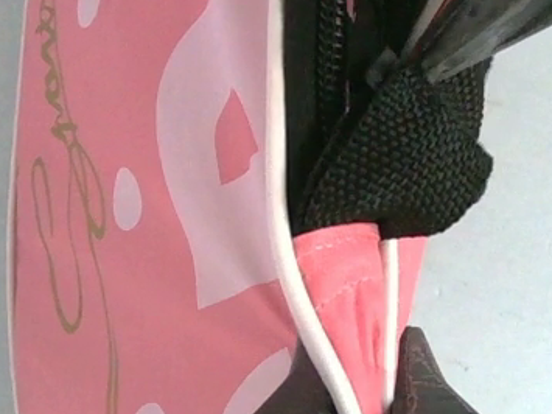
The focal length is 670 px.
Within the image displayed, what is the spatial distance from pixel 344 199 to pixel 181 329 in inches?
3.97

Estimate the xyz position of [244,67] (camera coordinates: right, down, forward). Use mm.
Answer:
(-6, -31, 157)

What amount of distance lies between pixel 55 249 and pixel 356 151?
18.6 cm

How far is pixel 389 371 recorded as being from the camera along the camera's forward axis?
0.09m

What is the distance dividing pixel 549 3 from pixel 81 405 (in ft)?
0.64

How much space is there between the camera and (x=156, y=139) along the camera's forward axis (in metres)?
0.19

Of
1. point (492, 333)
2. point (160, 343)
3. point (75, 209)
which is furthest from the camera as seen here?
point (492, 333)

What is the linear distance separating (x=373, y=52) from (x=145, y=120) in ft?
0.36

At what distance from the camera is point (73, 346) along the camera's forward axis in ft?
0.78

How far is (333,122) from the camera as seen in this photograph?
3.81 inches

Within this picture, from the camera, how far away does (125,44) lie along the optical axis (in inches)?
8.21

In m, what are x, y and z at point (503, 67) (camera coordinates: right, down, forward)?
(0.099, -0.061, 0.284)

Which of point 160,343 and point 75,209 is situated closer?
point 160,343

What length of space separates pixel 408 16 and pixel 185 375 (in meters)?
0.11

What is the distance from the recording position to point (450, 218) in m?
0.10

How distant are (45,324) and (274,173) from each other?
19.0 centimetres

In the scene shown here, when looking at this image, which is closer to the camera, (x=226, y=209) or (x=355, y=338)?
(x=355, y=338)

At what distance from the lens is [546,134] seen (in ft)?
0.91

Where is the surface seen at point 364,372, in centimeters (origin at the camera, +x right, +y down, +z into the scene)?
(1.2, 2.3, 9.1)

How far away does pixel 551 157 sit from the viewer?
277 millimetres

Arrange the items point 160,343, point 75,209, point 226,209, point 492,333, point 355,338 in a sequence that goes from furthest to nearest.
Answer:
point 492,333 → point 75,209 → point 160,343 → point 226,209 → point 355,338

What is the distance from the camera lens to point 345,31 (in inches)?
3.94
